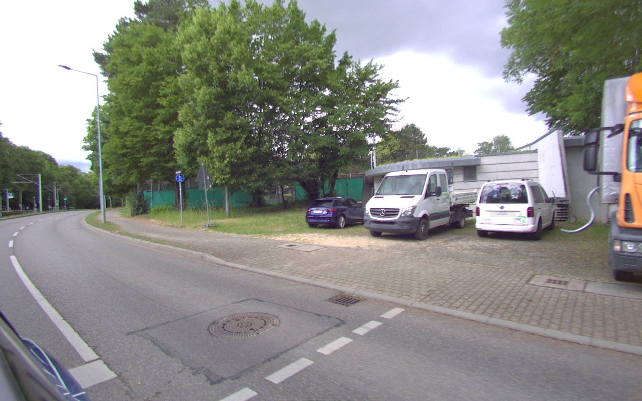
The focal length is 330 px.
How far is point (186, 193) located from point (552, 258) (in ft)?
94.5

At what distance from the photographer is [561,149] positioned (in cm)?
1414

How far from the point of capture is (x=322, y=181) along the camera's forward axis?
25.6 meters

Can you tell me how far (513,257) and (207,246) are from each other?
8.33 metres

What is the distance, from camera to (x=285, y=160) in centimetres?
2114

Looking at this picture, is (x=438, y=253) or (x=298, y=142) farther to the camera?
(x=298, y=142)

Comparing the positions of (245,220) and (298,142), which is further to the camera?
(298,142)

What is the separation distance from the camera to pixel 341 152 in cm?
2137

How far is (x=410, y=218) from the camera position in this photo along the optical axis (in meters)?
10.2

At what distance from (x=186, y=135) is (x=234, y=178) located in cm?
344

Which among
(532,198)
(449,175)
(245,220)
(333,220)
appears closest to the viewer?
(532,198)

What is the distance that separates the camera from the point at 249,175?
753 inches

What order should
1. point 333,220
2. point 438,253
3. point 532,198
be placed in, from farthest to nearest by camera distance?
1. point 333,220
2. point 532,198
3. point 438,253

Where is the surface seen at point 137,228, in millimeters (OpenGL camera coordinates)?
(-9392, -1494, -17586)

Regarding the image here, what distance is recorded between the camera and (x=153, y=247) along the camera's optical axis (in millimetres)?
11158

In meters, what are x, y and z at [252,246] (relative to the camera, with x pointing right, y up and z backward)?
(-1.88, -1.36, -9.87)

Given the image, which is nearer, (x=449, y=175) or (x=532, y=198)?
(x=532, y=198)

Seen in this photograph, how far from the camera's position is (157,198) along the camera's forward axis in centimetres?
3106

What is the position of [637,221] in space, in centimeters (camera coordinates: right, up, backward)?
(450, -30, -467)

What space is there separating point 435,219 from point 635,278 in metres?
5.96

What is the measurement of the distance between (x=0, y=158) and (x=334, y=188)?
9014 cm

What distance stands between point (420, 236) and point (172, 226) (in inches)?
512

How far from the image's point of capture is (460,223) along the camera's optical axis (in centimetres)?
1320
